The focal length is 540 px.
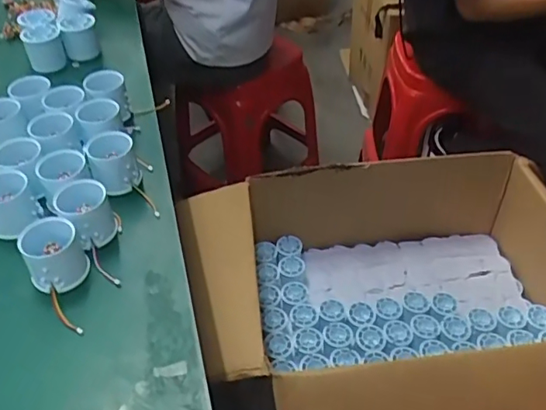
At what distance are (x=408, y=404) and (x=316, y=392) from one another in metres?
0.134

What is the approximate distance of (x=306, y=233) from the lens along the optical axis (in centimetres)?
124.9

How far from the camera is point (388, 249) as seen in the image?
49.94 inches

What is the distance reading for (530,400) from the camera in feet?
2.529

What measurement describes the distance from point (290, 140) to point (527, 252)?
0.930 metres

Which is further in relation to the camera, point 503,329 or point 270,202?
point 270,202

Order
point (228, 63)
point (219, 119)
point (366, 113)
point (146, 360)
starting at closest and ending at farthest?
1. point (146, 360)
2. point (228, 63)
3. point (219, 119)
4. point (366, 113)

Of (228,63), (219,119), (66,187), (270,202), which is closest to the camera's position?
(66,187)

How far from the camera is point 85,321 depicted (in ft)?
1.636

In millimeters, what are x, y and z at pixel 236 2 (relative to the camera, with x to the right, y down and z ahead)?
(-78, -438, 1175)

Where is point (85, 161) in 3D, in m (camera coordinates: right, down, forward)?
(-0.210, -0.049, 0.608)

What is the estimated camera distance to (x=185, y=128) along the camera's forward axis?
6.040 feet

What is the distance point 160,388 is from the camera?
0.450m

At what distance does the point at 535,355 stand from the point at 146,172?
1.967 feet

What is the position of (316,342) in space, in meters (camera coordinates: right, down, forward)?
(0.084, 0.261, 1.033)

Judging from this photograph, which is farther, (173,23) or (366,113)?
(366,113)

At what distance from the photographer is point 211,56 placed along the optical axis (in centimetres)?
127.9

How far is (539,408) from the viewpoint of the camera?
2.524 ft

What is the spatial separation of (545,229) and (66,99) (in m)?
1.065

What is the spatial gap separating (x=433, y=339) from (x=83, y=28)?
82.2 cm

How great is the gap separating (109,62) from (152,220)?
554 millimetres

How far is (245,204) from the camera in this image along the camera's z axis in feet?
3.388

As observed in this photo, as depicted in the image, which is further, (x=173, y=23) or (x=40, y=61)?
(x=173, y=23)
